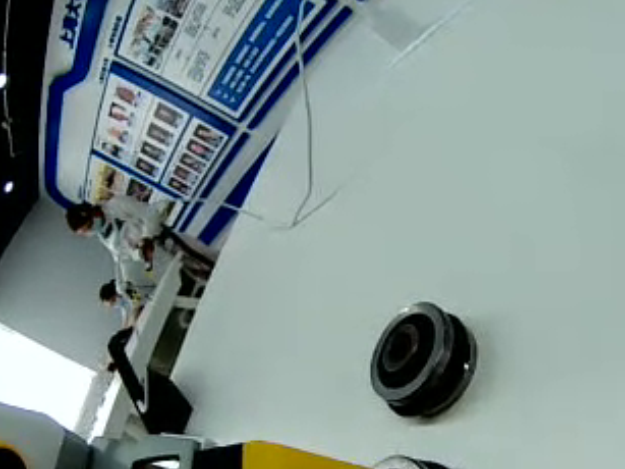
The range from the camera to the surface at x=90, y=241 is 4.2 metres.
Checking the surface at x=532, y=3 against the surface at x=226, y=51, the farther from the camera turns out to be the surface at x=226, y=51.
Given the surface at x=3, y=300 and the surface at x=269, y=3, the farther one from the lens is the surface at x=3, y=300.
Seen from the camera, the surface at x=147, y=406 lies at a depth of 0.4 metres.
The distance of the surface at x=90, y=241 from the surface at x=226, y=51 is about 2.7 metres.
